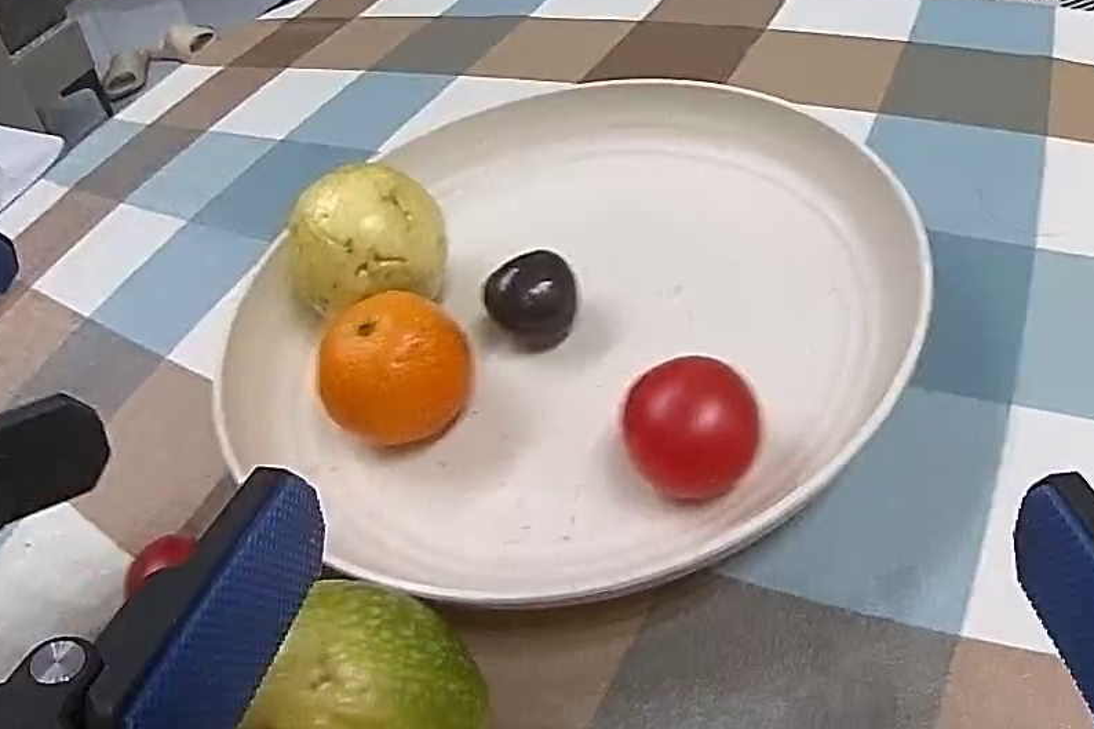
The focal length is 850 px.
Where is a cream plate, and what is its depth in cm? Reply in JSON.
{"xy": [717, 219], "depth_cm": 26.6}
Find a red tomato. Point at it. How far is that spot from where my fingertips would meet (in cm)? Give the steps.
Where the fingertips would meet: at (676, 484), depth ≈ 12.9 cm
Red tomato: at (686, 418), depth ≈ 17.5 cm
Forward = object depth − fingertip depth = 17.5 − 12.9 = 4.6 cm
Right of the fingertips ≈ 0.3 cm
Down from the fingertips ≈ -0.1 cm
Total distance = √(forward² + right² + down²) = √(4.6² + 0.3² + (-0.1)²) = 4.6 cm
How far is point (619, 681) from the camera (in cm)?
16.0
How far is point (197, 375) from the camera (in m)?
0.251
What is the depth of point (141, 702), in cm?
6.1
